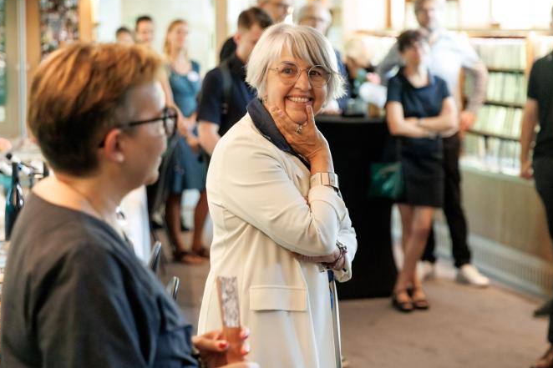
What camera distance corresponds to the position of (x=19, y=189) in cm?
402

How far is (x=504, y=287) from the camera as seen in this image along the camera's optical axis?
23.0 feet

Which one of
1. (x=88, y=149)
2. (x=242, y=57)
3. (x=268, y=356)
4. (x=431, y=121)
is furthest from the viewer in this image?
(x=431, y=121)

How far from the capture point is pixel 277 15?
609 centimetres

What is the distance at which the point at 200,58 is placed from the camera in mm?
12753

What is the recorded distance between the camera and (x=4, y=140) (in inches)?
196

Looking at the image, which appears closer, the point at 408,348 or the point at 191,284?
the point at 408,348

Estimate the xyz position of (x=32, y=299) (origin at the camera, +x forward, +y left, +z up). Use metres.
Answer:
(1.42, 0.34, -0.16)

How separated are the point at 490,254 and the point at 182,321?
6022mm

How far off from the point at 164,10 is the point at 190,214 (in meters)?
4.41

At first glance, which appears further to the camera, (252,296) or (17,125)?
(17,125)

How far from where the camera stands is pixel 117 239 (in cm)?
146

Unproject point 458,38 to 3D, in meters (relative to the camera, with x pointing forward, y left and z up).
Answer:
(7.25, -1.28, 1.02)

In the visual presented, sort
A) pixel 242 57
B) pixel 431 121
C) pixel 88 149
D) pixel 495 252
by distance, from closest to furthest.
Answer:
pixel 88 149
pixel 242 57
pixel 431 121
pixel 495 252

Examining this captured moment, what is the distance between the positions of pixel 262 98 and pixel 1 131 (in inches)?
157

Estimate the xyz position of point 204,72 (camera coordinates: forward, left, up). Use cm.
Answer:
(1283, 90, 139)

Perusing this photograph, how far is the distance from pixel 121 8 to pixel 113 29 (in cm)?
30

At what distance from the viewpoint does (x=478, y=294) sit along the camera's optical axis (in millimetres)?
6807

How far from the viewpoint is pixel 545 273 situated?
6658 millimetres

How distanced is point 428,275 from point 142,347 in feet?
19.5

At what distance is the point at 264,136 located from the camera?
8.58ft

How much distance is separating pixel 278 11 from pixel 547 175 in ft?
6.04

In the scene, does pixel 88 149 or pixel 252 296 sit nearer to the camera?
pixel 88 149
